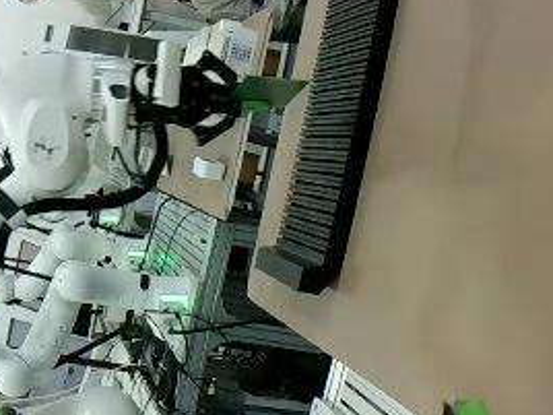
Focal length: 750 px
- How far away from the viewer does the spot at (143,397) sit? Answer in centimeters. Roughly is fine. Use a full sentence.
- The z-distance from the camera to the spot at (143,397) is 242 centimetres.
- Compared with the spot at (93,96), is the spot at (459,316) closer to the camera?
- Yes
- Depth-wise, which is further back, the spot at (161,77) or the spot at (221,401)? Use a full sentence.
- Comparing how far the spot at (161,77) and the spot at (221,401) are from the camera, the farther is the spot at (221,401).
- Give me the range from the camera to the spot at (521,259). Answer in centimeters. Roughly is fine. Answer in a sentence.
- The distance from the camera to the spot at (521,259) comes out to 58 centimetres.
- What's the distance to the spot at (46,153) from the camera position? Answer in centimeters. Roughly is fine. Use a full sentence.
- The range from the camera to the spot at (46,153) is 89 centimetres.
